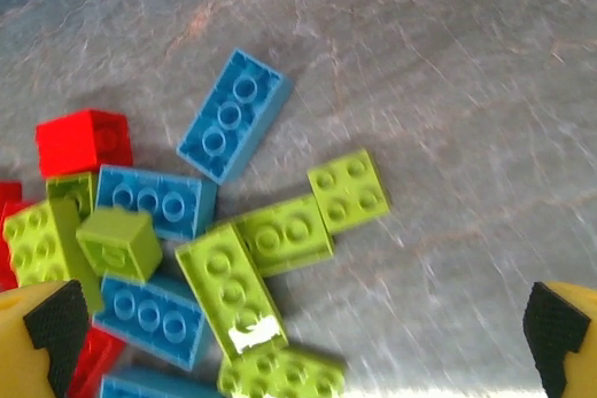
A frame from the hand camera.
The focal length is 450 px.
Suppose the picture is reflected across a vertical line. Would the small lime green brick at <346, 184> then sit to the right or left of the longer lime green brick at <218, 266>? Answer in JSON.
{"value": "left"}
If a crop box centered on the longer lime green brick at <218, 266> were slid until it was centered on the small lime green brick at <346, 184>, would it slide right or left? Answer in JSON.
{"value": "right"}
